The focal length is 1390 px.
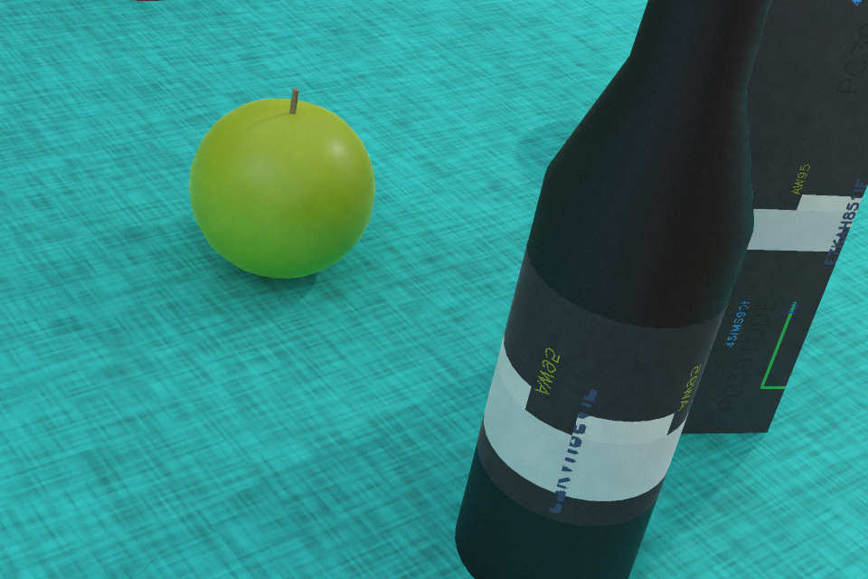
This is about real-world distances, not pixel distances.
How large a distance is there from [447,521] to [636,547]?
2.58 inches

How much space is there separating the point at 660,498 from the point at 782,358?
7.2 centimetres

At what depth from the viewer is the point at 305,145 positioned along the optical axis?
531mm

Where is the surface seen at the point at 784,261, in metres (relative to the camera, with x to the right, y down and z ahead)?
(0.123, -0.010, 0.489)

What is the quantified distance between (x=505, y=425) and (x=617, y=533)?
50mm

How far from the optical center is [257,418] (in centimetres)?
49.6

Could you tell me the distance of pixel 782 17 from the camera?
0.430 m

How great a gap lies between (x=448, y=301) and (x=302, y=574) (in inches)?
6.62

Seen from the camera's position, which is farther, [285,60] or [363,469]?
[285,60]

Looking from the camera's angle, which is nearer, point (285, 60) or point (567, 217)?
point (567, 217)

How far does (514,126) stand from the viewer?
2.353ft

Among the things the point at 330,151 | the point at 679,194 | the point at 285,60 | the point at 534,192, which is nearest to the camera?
the point at 679,194

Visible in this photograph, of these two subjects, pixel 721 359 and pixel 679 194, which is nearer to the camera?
pixel 679 194

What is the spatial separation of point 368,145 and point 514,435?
288 millimetres

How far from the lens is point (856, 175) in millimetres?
474

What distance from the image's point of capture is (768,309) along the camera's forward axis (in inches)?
19.75

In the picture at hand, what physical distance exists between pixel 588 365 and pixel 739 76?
0.293 ft

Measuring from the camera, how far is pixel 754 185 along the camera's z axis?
0.467 m

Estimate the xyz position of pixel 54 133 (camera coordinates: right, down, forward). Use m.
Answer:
(-0.172, -0.071, 0.632)

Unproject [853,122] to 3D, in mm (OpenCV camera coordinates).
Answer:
(138, -55, 460)

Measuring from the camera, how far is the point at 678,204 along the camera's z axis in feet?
1.188

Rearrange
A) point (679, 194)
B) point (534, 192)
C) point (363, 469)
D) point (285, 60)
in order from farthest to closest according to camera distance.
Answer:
point (285, 60) → point (534, 192) → point (363, 469) → point (679, 194)

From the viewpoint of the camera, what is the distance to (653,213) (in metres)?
0.363
